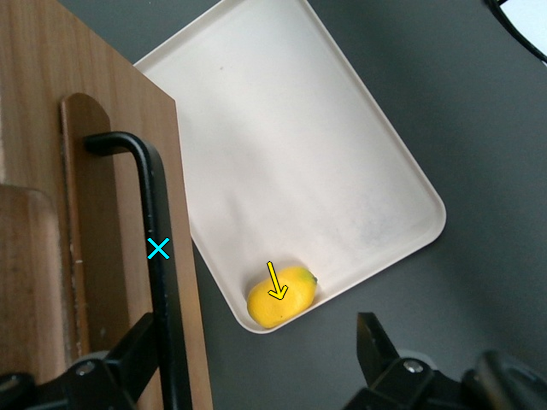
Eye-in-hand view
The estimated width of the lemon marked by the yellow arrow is 0.049 metres.
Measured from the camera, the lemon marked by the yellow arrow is 0.346 metres away.
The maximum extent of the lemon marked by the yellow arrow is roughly 0.081 metres.
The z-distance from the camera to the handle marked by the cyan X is 0.136 metres.
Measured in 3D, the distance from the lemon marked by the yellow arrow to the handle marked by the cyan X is 0.230 metres.
